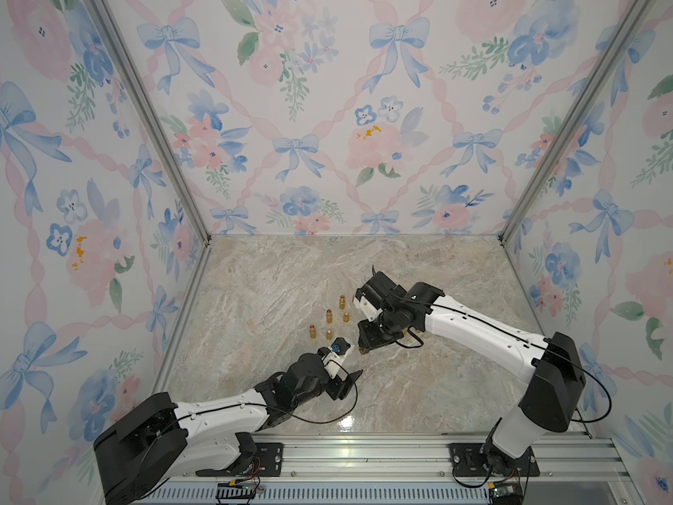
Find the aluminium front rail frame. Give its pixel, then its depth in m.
(442, 470), 0.741 m
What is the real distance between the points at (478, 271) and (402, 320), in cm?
67.2
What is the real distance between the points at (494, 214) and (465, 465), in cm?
86.1
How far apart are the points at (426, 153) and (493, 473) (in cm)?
88.7
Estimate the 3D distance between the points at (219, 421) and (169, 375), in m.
0.482
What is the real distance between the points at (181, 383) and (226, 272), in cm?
39.5
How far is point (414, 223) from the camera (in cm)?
123.0
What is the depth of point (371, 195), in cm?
112.2
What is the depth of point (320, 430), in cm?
80.2
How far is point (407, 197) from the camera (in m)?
1.133
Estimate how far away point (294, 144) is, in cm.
98.2
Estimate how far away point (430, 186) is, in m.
1.101
